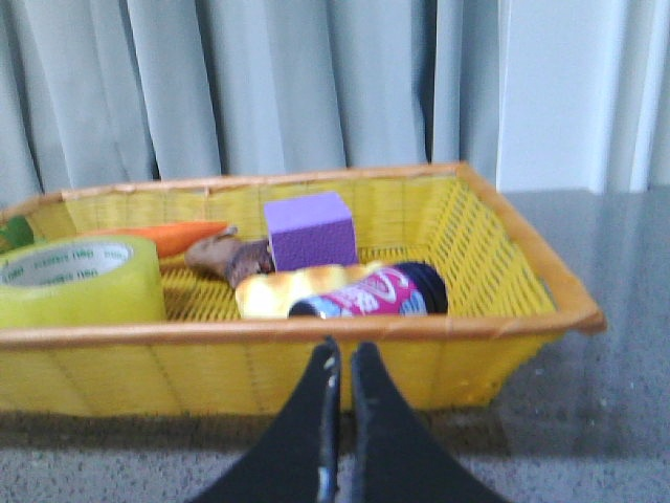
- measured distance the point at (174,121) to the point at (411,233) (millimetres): 341
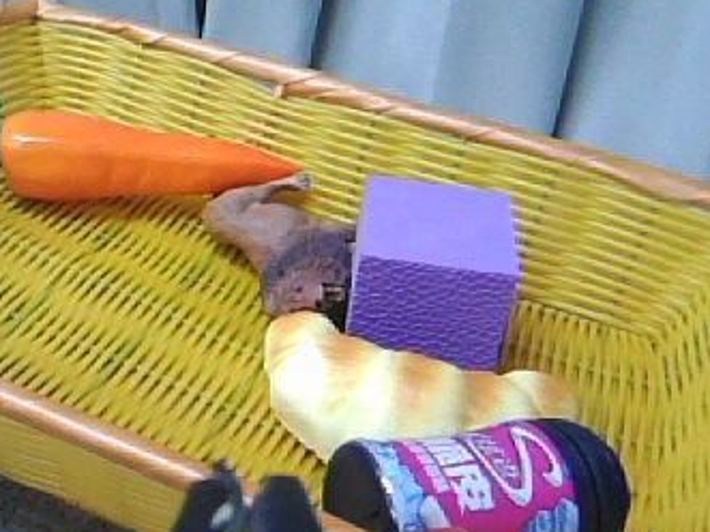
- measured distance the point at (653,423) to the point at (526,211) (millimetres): 111
